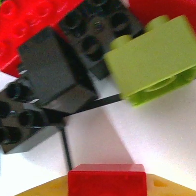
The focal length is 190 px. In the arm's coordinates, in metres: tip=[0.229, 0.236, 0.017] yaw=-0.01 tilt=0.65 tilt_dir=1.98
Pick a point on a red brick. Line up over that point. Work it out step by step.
Red brick: at (107, 189)
Going straight down, the gripper lands at: (107, 186)
Gap right in the picture ≈ 0.006 m
Gap up in the picture ≈ 0.004 m
Picture right, in the arm's axes = (cos(yaw), sin(yaw)) = (cos(-0.01), sin(-0.01)) = (1.000, -0.010)
Picture up, in the arm's axes = (-sin(yaw), cos(yaw)) = (0.010, 1.000)
Move = gap right × picture right + gap up × picture up = 0.006 × (1.000, -0.010) + 0.004 × (0.010, 1.000) = (0.006, 0.004) m
Goal = tip + move = (0.229, 0.236) + (0.006, 0.004) = (0.235, 0.240) m
Length of the move = √(0.006² + 0.004²) = 0.007 m
Lined up before the move (within 0.02 m)? 0.007 < 0.02, so yes
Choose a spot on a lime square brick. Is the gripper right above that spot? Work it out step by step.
Lime square brick: at (155, 56)
Going straight down, the gripper lands at: (107, 186)
Gap right in the picture ≈ 0.025 m
Gap up in the picture ≈ 0.052 m
Picture right, in the arm's axes = (cos(yaw), sin(yaw)) = (cos(-0.01), sin(-0.01)) = (1.000, -0.010)
Picture up, in the arm's axes = (-sin(yaw), cos(yaw)) = (0.010, 1.000)
Move = gap right × picture right + gap up × picture up = 0.025 × (1.000, -0.010) + 0.052 × (0.010, 1.000) = (0.026, 0.052) m
Goal = tip + move = (0.229, 0.236) + (0.026, 0.052) = (0.255, 0.288) m
Length of the move = √(0.026² + 0.052²) = 0.058 m
Lined up (within 0.02 m)? 0.058 ≥ 0.02, so no
